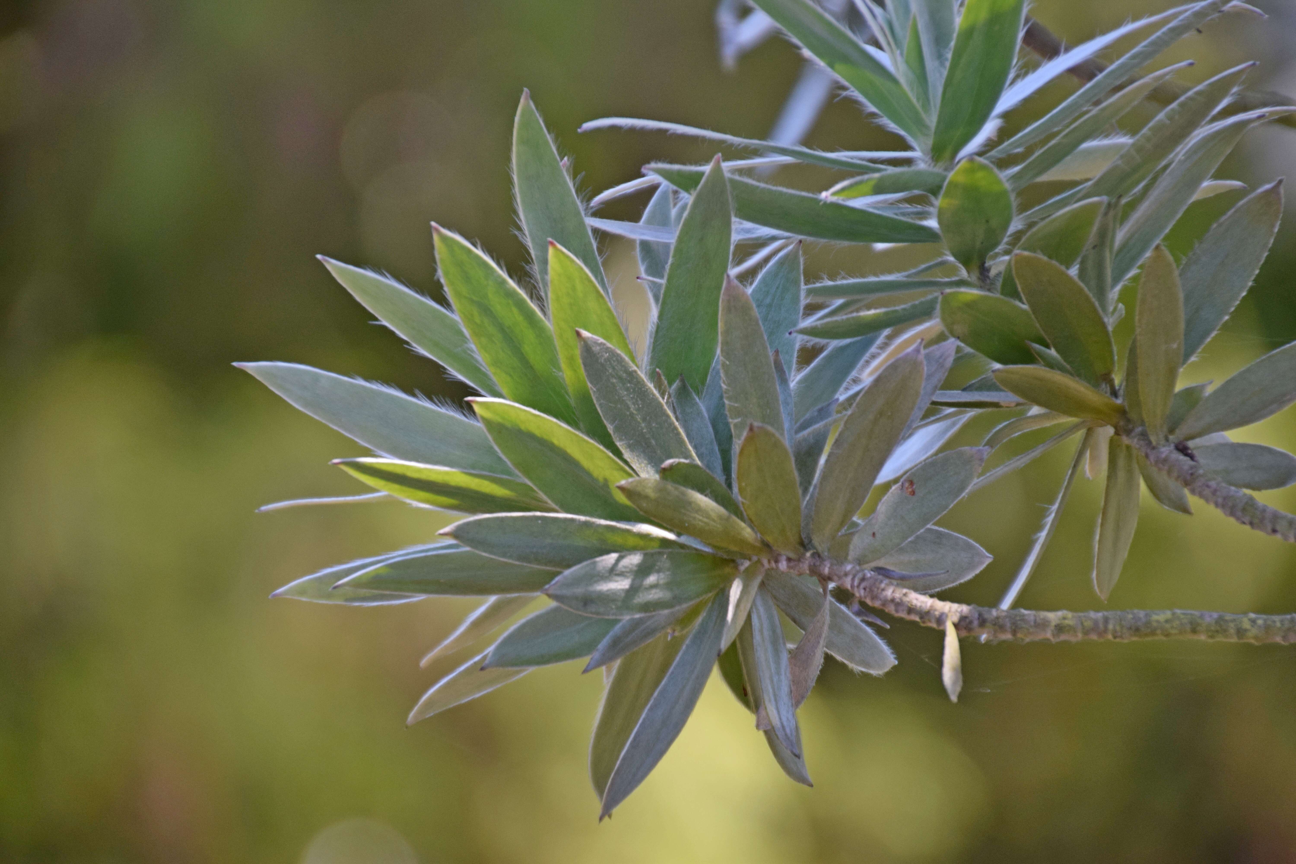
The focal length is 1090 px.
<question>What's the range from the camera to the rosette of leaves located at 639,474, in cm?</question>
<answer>Looks like 21.0 centimeters.</answer>
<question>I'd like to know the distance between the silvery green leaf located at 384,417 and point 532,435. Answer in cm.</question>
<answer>Around 4.9 centimeters.</answer>
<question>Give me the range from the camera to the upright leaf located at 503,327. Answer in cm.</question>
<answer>It's 22.4 centimeters away.</answer>
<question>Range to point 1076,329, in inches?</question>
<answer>I'd say 8.3 inches.</answer>
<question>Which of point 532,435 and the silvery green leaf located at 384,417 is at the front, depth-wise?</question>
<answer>I'd say point 532,435.</answer>
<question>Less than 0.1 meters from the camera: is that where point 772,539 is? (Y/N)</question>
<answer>N</answer>
